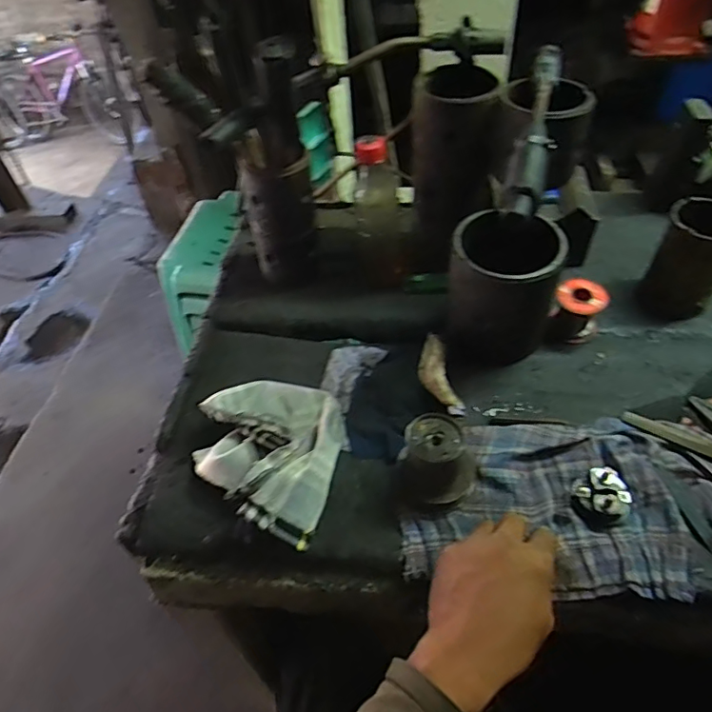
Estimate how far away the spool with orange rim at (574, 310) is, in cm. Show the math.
Edge pixels: (586, 279), (569, 344)
Real size ≈ 7.6 cm
Apparent size = √((586 - 569)² + (344 - 279)²) = 67 px
Focal length ≈ 540 px
Depth = focal length × real size / apparent size = 540 × 7.6 / 67 = 61.3 cm
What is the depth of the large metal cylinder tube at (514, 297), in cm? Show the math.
Edge pixels: (500, 211), (500, 366)
Real size ≈ 16.5 cm
Apparent size = 366 - 211 = 155 px
Depth = focal length × real size / apparent size = 540 × 16.5 / 155 = 57.5 cm
